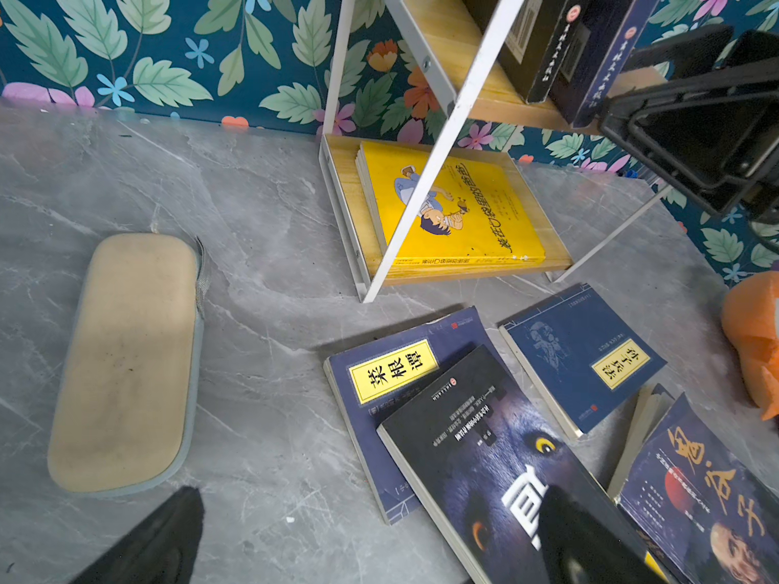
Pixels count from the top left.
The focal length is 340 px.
Right now, the navy book at (x=588, y=363) is 39 centimetres from the gripper tips.
Depth-wise, along the approach, the yellow label at (x=380, y=376) lies in front of the fingers by 19 centimetres.
The side-to-side move that centers the gripper on the yellow book at (x=472, y=224) is 12 centimetres to the right.
